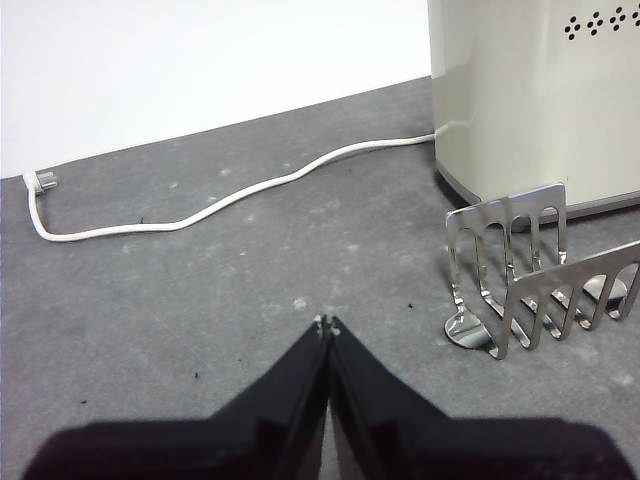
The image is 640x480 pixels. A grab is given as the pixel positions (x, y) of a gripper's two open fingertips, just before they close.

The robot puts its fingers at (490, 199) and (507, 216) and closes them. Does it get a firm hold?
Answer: No

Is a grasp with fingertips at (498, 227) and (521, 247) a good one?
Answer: Yes

